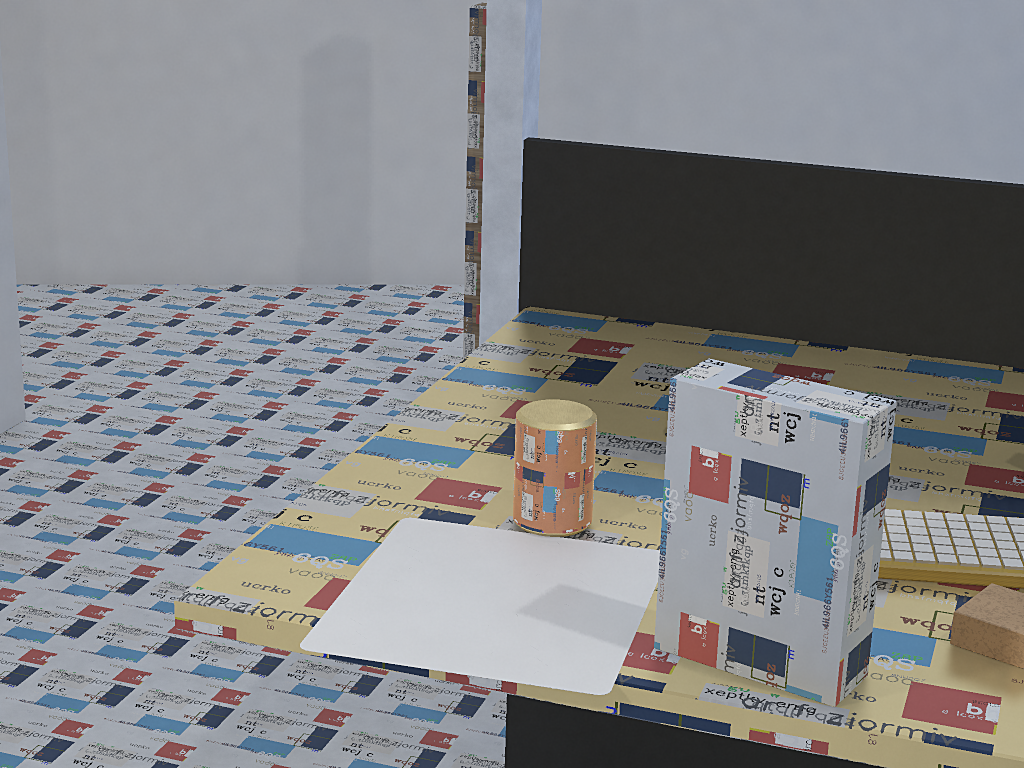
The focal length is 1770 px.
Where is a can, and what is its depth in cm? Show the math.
Pixel: (554, 467)
Opposite edges: (550, 536), (557, 400)
Size in pixels = sqrt((557 - 550)^2 + (536 - 400)^2) = 136 px
True size: about 12.4 cm
Distance = focal length * true size / size in pixels = 1770 * 12.4 / 136 = 161.4 cm
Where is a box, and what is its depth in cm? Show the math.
Pixel: (772, 527)
Opposite edges: (753, 679), (785, 376)
Size in pixels = sqrt((785 - 753)^2 + (679 - 376)^2) = 305 px
True size: about 23.8 cm
Distance = focal length * true size / size in pixels = 1770 * 23.8 / 305 = 138.1 cm
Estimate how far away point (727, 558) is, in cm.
135.6
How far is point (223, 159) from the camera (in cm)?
494.1
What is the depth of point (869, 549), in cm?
132.6
